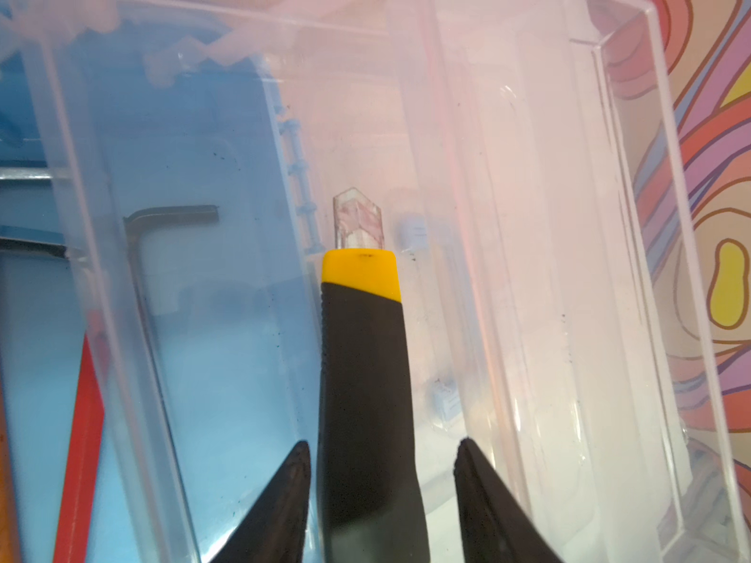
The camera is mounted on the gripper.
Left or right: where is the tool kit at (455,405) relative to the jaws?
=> right
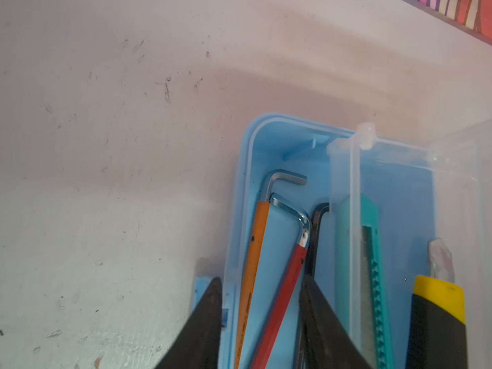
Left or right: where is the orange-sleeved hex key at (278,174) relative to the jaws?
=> right
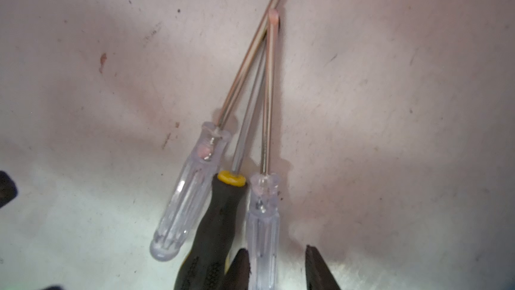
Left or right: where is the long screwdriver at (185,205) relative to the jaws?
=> left
